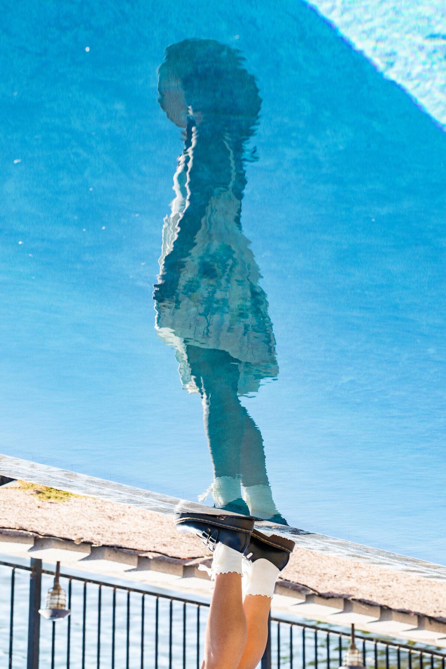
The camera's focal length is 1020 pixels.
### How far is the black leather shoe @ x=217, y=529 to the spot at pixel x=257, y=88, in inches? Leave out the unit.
62.2

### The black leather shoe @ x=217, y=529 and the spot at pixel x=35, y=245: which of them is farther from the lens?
black leather shoe @ x=217, y=529

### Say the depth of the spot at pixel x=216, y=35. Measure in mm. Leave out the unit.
1871

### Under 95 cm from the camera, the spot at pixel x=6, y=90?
no

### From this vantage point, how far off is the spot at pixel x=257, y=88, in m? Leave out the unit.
1.903

